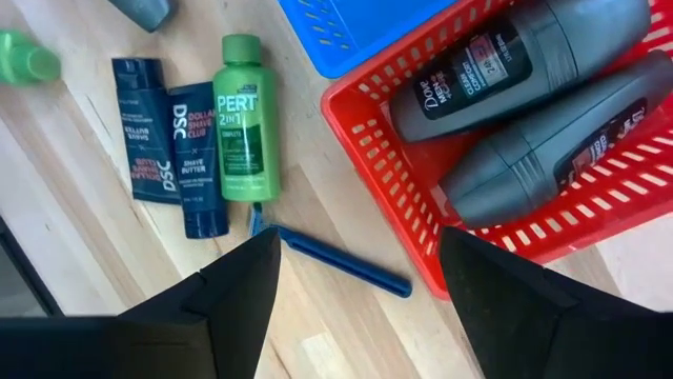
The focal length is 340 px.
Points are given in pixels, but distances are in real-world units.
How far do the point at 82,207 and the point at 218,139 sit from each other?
15.3cm

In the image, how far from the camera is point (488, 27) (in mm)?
149

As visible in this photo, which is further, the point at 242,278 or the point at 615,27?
the point at 615,27

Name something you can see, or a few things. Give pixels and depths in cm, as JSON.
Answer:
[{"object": "red basket", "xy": [368, 138], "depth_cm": 17.5}]

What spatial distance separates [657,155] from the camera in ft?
0.50

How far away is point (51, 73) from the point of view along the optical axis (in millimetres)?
249

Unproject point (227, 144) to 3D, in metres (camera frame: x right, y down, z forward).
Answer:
(-0.064, -0.026, 0.204)

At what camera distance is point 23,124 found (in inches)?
10.63

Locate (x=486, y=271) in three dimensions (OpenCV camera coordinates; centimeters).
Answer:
(3.5, 1.9, 8.0)

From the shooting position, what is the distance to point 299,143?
0.717 feet

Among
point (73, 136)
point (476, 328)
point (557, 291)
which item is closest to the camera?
point (557, 291)

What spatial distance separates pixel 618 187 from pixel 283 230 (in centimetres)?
18.1

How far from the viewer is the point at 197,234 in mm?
222

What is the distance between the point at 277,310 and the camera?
251 mm

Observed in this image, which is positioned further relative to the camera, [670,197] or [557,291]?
[670,197]

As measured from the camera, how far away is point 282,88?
21.4cm

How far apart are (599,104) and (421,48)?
0.08 metres

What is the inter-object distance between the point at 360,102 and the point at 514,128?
0.07m
